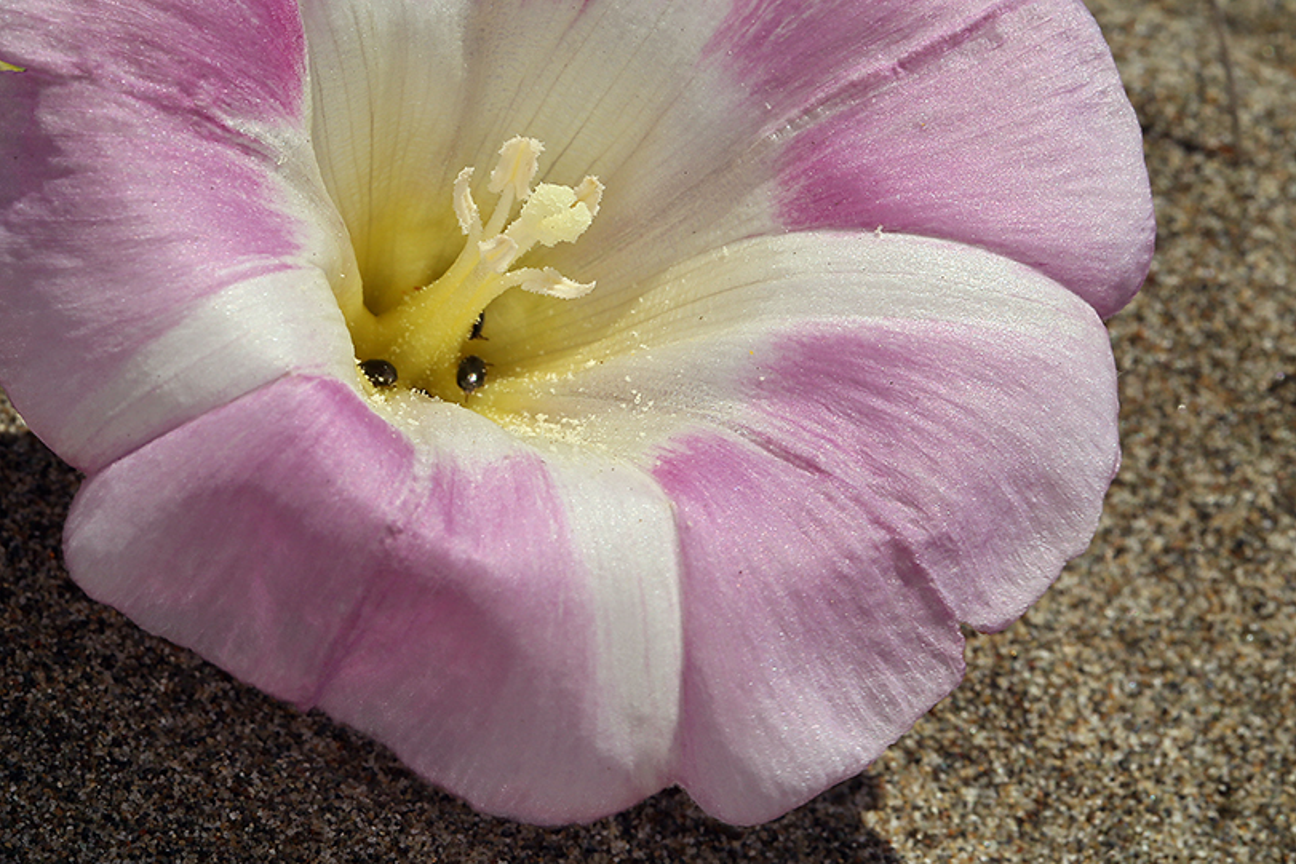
Guess how far pixel (221, 69) is from the lens. Give it in millimetres. Tell me briefly.
Answer:
Pixel (221, 69) sits 88 millimetres from the camera.
The morning glory flower near (542, 213) to pixel (221, 69), how far? Give it in millimetres. Tell me briefly.
Answer:
Between the morning glory flower near (542, 213) and pixel (221, 69), the distance is 14 millimetres.
Can you tell if the yellow flower center is more than 200 millimetres away from the camera?
Answer:
no
What's the range from the camera to the morning glory flower near (542, 213)? Give it in millimetres. Tell me briefly.
Answer:
The distance between the lens and the morning glory flower near (542, 213) is 95 millimetres.
Determine whether pixel (593, 10) is positioned at a distance of less than 200 millimetres from the camera.
Answer:
yes
